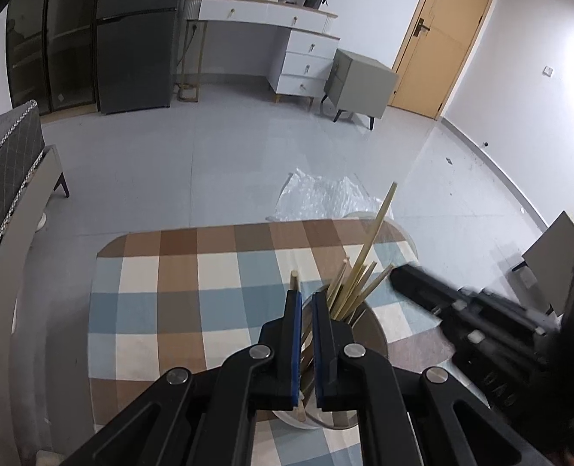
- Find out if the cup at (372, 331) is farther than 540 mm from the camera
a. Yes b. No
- b. No
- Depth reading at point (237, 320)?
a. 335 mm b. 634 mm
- a. 335 mm
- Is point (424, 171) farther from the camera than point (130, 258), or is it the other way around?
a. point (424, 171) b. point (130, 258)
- a. point (424, 171)
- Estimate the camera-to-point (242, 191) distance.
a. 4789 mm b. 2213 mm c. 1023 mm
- c. 1023 mm
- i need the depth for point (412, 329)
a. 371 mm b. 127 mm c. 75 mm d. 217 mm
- a. 371 mm
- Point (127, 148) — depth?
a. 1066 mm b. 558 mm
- a. 1066 mm
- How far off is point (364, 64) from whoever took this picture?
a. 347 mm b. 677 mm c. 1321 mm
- c. 1321 mm
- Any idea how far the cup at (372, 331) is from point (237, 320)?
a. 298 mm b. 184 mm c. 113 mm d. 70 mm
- b. 184 mm
